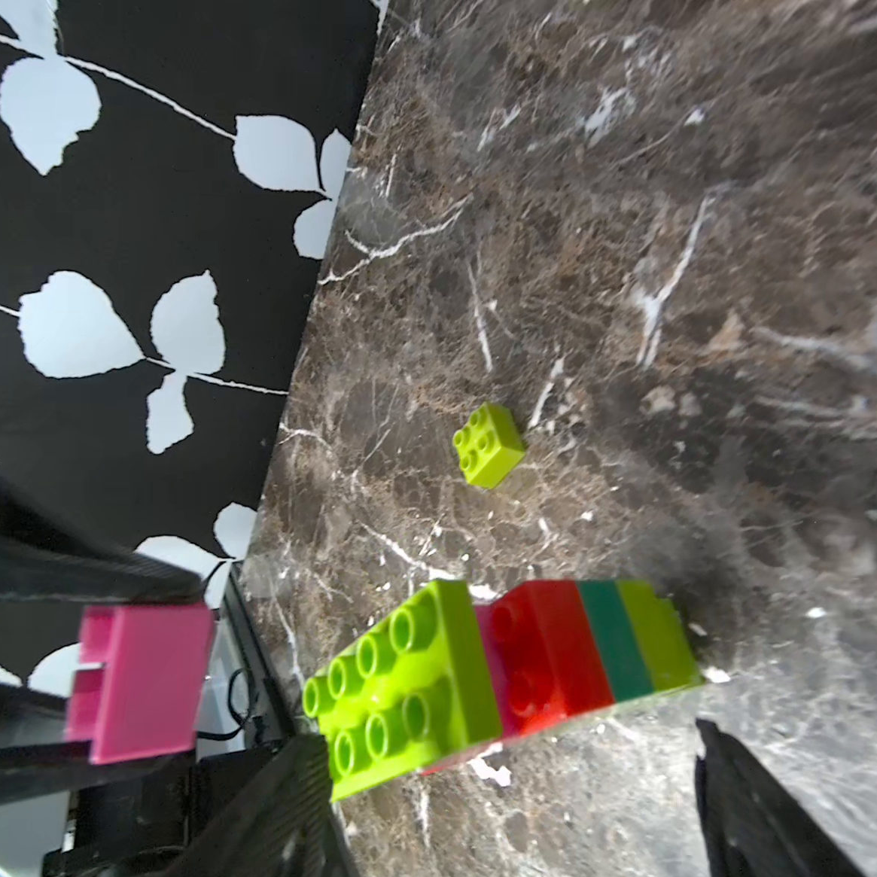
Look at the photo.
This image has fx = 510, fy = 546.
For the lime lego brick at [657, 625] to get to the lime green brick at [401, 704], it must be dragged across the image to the left.
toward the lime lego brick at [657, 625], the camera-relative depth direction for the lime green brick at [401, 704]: farther
